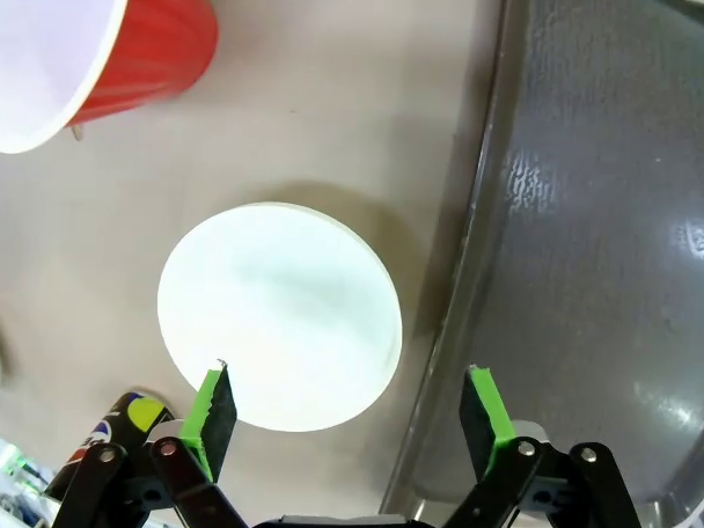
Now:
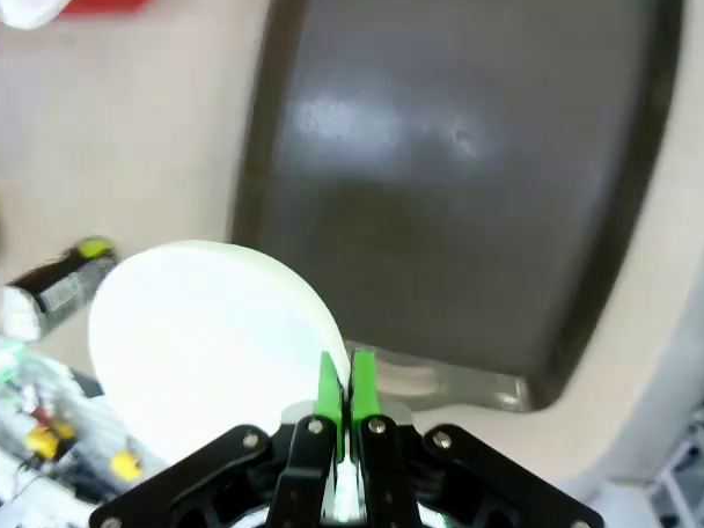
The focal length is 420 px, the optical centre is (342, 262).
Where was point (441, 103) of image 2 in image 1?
[623, 264]
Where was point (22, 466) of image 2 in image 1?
out of view
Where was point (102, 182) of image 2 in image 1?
[148, 329]
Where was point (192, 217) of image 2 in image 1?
hidden
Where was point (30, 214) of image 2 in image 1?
[47, 346]
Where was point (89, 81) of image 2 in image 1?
[116, 190]
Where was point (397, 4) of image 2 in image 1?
[590, 128]
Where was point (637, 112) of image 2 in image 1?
out of view
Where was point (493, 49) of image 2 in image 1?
[682, 195]
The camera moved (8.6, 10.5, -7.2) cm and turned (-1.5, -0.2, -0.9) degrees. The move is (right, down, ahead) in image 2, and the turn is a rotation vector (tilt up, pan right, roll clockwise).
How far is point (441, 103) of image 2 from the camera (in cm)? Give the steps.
Match in image 1: (623, 264)
Lens distortion: too large to triangulate
Depth by eye ≈ 26.4 cm
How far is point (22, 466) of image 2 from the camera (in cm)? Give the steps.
Match in image 1: out of view, so can't triangulate
Depth by eye ≈ 70.8 cm
